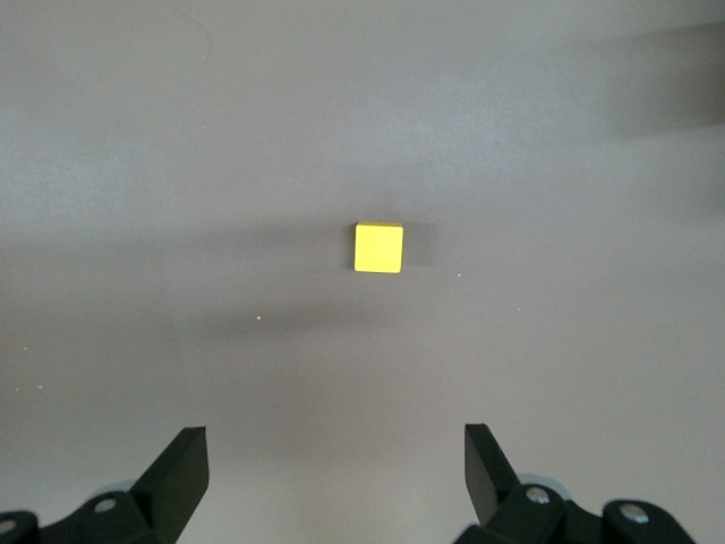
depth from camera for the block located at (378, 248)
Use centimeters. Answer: 46.2 cm
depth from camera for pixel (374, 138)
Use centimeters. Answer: 48.1 cm
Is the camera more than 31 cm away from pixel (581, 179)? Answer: yes
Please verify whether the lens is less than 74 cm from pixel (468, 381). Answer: yes
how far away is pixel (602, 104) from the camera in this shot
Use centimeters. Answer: 45.9 cm
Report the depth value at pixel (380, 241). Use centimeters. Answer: 46.0 cm
